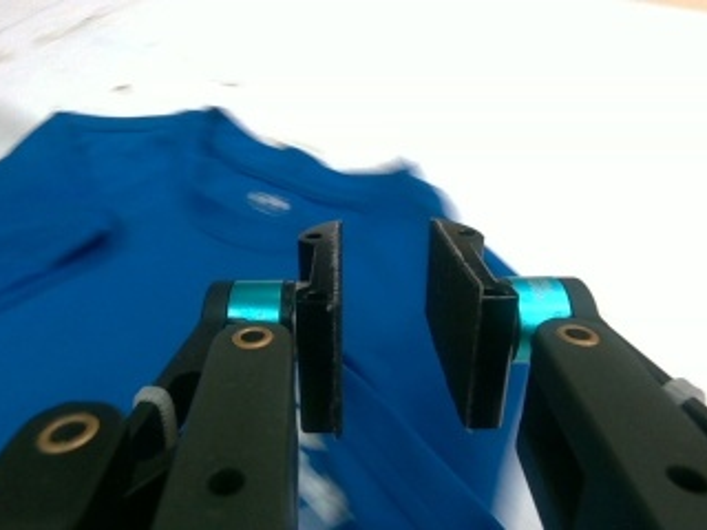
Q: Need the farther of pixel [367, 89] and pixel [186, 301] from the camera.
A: pixel [367, 89]
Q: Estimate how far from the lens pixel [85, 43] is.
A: roughly 361 mm
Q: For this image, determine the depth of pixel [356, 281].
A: roughly 198 mm
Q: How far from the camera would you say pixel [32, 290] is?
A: roughly 210 mm
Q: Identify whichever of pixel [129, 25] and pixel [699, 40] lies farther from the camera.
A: pixel [129, 25]
